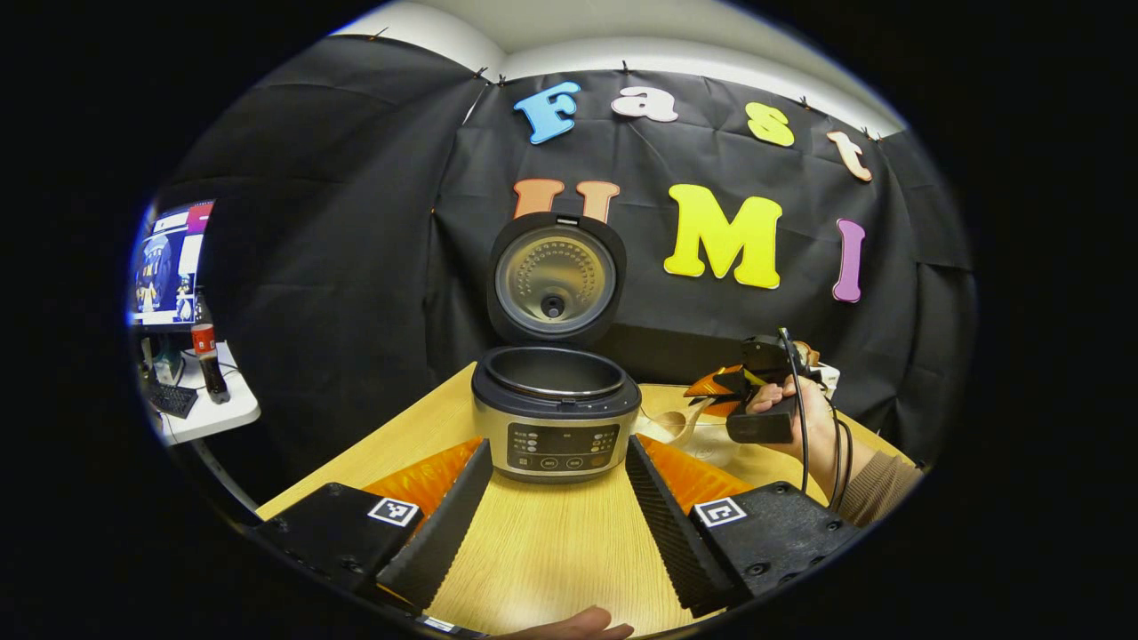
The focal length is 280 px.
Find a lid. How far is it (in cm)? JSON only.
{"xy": [555, 285], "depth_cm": 41.8}
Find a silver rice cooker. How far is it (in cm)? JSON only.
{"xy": [555, 392], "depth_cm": 26.7}
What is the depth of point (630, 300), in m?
0.70
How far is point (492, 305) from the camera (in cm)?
41.1
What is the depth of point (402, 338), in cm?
75.1
